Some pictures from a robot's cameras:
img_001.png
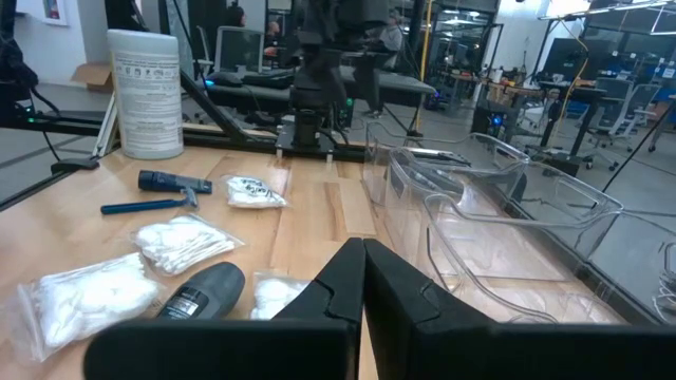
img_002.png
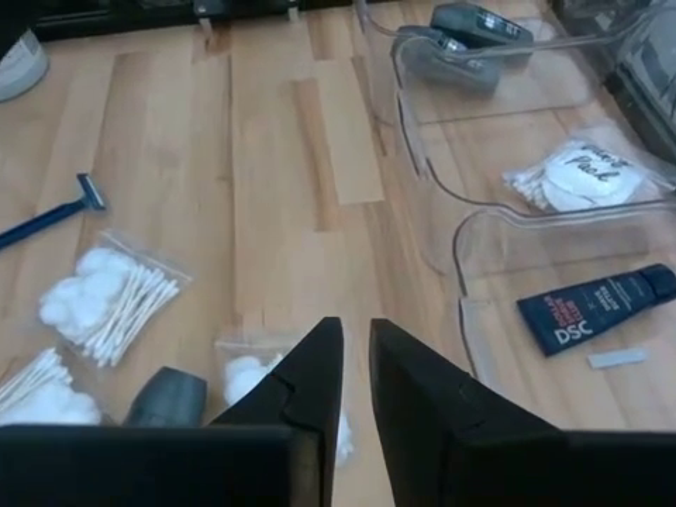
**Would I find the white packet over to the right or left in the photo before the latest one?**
left

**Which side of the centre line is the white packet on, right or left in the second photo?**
right

